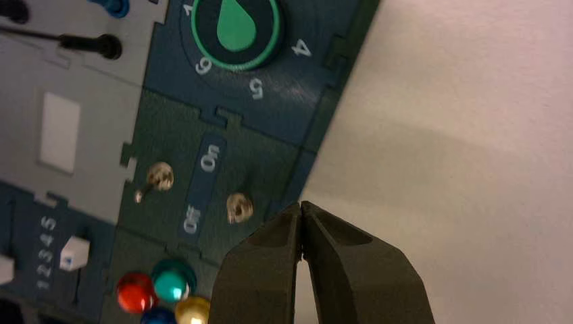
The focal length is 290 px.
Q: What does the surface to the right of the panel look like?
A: A plain, pale beige surface
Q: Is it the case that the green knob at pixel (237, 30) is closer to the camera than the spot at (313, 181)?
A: yes
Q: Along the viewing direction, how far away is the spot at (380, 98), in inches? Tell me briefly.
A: 6.0 in from the camera.
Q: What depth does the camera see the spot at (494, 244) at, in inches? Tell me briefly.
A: 6.6 in or so.
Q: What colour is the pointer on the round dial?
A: The pointer on the dial is green.
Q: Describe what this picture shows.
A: A dark gripper points down at a panel of interlocking pieces fitted with a numbered dial, metal switches marked On and Off, a slider and several shiny coloured round parts.
